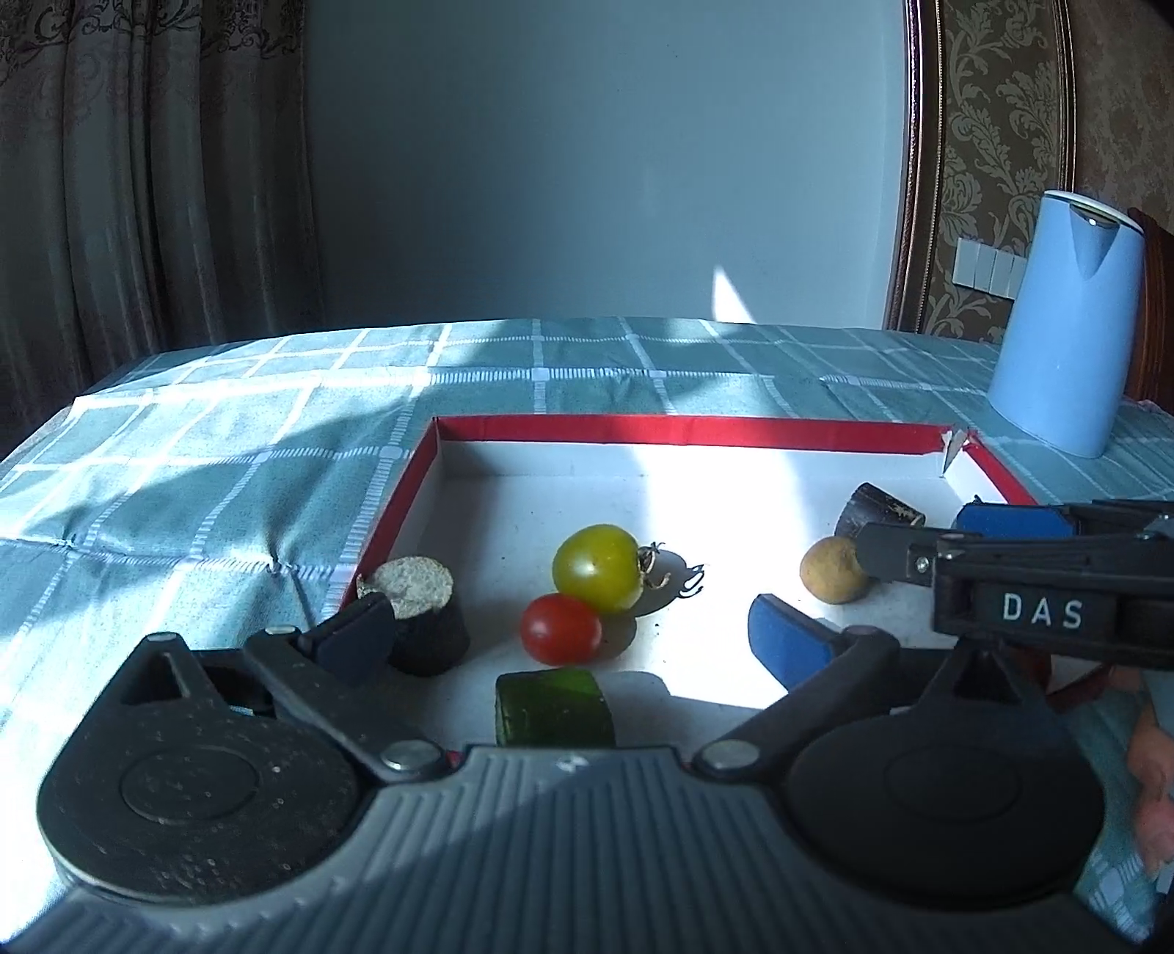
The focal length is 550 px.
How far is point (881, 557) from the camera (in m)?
0.16
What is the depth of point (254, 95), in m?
0.78
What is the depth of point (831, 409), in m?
0.38
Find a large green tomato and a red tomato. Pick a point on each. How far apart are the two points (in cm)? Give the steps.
Large green tomato: at (596, 564), depth: about 19.2 cm
Red tomato: at (560, 627), depth: about 17.5 cm
Offset in the image plane: about 2.2 cm
Depth offset = 19.2 - 17.5 = 1.7 cm
Total distance = sqrt(offset in the image plane^2 + depth offset^2) = sqrt(2.2^2 + 1.7^2) = 2.8 cm
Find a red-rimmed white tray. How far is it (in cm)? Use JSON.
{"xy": [735, 494], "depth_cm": 27.5}
